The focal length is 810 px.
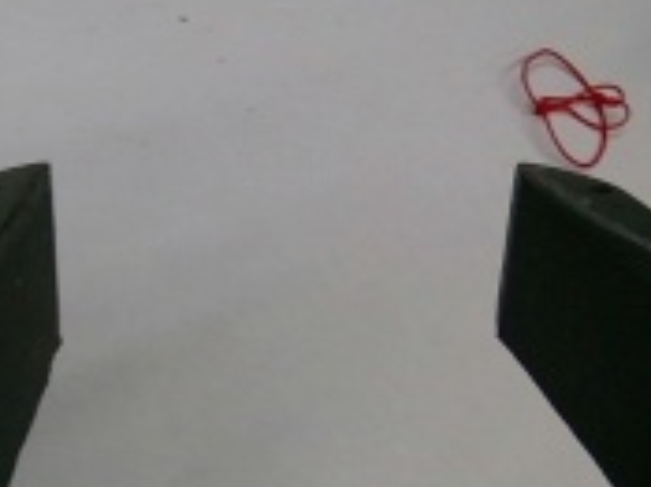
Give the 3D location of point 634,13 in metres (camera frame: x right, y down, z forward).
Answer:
(0.119, -0.090, 0.328)

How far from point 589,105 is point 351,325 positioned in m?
0.134

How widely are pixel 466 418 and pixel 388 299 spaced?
0.036 meters

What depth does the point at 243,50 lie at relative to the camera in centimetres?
23.4

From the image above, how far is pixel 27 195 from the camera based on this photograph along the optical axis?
91 mm

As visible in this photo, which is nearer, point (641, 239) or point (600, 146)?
point (641, 239)

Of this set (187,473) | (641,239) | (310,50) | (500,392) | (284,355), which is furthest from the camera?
(310,50)

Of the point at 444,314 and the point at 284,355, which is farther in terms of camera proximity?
the point at 444,314

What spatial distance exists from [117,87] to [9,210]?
131 mm

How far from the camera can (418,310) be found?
0.222 m

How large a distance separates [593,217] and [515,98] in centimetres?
18.9

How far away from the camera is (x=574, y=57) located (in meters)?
0.299

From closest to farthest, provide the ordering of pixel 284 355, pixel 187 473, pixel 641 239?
1. pixel 641 239
2. pixel 187 473
3. pixel 284 355

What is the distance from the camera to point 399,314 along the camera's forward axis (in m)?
0.219

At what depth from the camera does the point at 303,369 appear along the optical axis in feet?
0.654

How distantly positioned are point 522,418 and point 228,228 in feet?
0.304

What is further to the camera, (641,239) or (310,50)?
(310,50)

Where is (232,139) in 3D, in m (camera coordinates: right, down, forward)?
(-0.026, -0.028, 0.219)

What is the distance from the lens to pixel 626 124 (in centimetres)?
29.5

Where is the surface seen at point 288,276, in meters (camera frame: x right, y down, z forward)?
(-0.010, 0.009, 0.209)

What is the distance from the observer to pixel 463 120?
10.23 inches

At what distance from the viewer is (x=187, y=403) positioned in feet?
0.600

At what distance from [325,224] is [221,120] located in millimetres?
40
